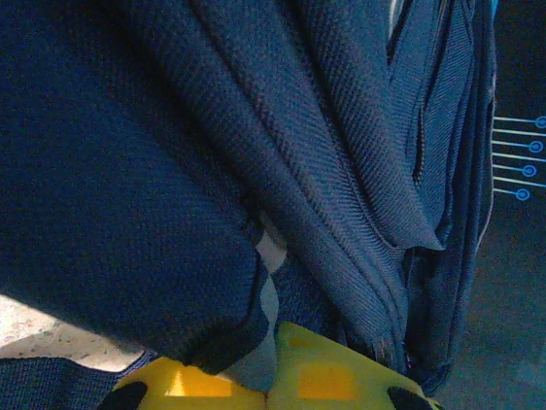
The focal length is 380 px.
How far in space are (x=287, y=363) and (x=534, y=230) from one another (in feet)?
2.15

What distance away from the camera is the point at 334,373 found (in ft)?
0.23

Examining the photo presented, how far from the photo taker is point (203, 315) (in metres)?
0.07

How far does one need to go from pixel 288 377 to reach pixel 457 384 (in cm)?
73.9

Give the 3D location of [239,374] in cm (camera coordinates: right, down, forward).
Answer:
(-0.6, 2.9, 6.5)

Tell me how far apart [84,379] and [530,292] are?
2.173 feet

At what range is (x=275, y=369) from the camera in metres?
0.07

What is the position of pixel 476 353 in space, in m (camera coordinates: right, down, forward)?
(0.346, 0.252, 0.647)

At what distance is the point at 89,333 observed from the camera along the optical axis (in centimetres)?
14.5

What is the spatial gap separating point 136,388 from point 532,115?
688 millimetres

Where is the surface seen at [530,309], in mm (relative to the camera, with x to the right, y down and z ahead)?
(403, 163, 597)

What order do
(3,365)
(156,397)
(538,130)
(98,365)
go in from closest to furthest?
(156,397)
(3,365)
(98,365)
(538,130)

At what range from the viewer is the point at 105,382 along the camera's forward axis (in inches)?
5.55

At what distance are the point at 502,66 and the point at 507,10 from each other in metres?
0.09

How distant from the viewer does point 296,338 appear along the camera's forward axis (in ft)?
0.27

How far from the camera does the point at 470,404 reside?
65.7 centimetres

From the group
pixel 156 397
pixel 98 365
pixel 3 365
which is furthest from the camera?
pixel 98 365

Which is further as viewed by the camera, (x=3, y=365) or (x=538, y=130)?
(x=538, y=130)

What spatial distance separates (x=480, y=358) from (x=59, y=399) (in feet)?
2.27

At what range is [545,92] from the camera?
57.1 centimetres

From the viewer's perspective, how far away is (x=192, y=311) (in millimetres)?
72

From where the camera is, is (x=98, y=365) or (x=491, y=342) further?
(x=491, y=342)

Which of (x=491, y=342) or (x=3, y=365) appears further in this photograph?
(x=491, y=342)
